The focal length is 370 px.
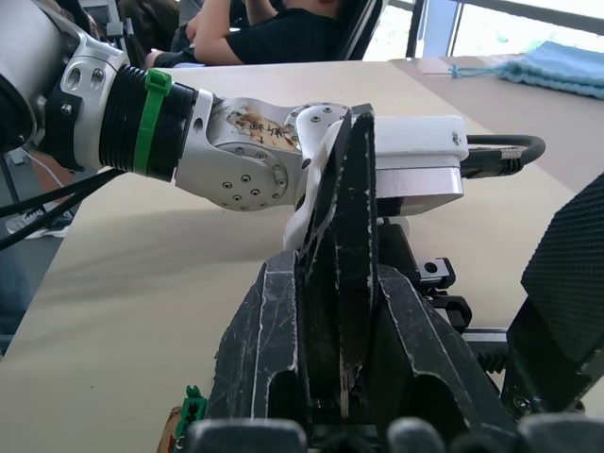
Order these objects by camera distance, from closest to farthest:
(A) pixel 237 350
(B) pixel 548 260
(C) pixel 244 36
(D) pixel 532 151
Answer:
(A) pixel 237 350 → (B) pixel 548 260 → (D) pixel 532 151 → (C) pixel 244 36

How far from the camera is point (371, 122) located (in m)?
0.07

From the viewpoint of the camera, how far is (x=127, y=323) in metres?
0.20

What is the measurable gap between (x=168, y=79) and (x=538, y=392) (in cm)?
19.9

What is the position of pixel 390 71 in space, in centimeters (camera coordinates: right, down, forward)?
(14.0, -24.8, 59.9)

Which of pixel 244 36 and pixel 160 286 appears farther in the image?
pixel 244 36

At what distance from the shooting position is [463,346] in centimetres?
6.2

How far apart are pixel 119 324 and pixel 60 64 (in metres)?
0.14

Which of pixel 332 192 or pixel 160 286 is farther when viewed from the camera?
pixel 160 286

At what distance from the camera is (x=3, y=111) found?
0.537ft

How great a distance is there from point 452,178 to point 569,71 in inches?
22.45

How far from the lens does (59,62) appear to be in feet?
0.59

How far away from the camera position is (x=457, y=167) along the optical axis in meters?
0.12

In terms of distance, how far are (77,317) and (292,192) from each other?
0.459 feet

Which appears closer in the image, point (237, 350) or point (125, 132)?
point (237, 350)

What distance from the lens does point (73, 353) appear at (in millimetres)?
185

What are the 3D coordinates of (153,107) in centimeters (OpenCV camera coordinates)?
(-7.6, -6.0, 18.7)

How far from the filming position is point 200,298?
216 mm

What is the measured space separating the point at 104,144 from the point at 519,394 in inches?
8.12

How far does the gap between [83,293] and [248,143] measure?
13.2 centimetres

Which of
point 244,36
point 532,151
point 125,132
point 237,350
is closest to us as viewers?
point 237,350

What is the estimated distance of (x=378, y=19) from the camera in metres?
0.97

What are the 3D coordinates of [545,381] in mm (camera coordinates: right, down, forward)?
(65, 42, 98)
